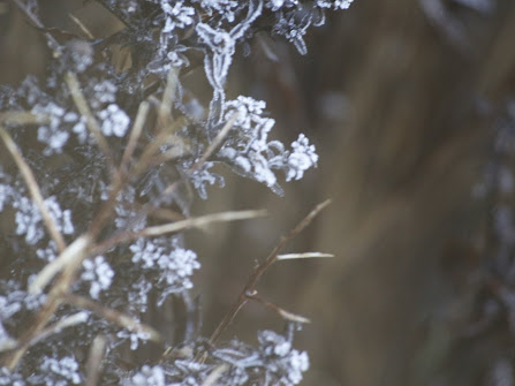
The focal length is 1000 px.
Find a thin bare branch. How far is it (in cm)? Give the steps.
Pixel: (263, 269)
Endpoints: (210, 341), (327, 199)
Apparent size = sqrt((327 - 210)**2 + (341 - 199)**2) = 184 px
Physical size ~ 4.9 cm
Depth = focal length * physical size / apparent size = 1000 * 4.9 / 184 = 26.6 cm
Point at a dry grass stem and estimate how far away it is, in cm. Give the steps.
Pixel: (176, 228)
Endpoints: (91, 251), (264, 210)
Apparent size = sqrt((264 - 91)**2 + (251 - 210)**2) = 178 px
Physical size ~ 4.3 cm
Depth = focal length * physical size / apparent size = 1000 * 4.3 / 178 = 24.2 cm
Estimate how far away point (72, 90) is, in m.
0.239
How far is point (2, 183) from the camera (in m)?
0.241
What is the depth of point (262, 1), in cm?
24.8
